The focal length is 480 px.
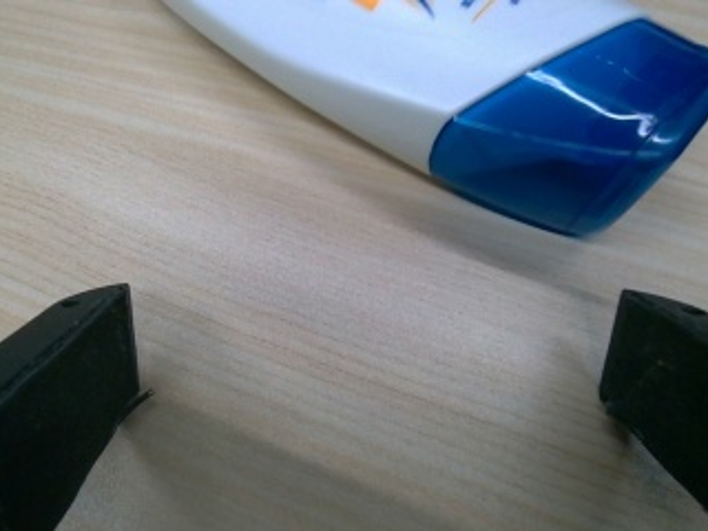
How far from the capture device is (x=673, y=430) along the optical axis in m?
0.074

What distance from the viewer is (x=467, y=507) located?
8.9cm

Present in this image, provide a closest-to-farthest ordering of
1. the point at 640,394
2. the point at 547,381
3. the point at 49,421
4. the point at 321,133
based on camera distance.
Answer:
the point at 49,421 → the point at 640,394 → the point at 547,381 → the point at 321,133

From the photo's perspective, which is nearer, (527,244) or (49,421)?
(49,421)

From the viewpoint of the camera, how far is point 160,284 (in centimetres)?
10.3

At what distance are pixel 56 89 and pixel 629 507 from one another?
0.165 m

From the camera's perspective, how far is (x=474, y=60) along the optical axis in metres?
0.094

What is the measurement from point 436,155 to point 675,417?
0.201ft

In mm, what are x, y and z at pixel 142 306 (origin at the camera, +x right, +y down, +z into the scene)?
(-46, 9, 101)

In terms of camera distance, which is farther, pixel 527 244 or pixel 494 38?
pixel 527 244

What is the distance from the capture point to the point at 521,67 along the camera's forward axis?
9.2 centimetres

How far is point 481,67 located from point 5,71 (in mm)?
128

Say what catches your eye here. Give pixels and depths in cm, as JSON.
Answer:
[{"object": "bottle", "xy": [405, 58], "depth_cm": 9.7}]

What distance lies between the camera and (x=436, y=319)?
0.343ft

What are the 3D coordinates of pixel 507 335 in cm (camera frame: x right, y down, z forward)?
(3.2, 1.5, 10.4)

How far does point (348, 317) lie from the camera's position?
0.104m

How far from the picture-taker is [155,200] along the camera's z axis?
0.113 metres

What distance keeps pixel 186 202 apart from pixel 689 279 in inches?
4.61
